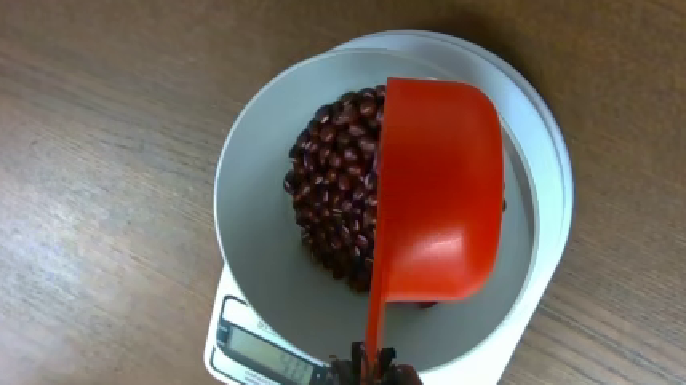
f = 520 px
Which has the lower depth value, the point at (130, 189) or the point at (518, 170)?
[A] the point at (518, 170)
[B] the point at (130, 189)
A
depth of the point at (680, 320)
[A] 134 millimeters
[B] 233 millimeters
B
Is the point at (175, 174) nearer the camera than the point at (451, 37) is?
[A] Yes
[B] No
B
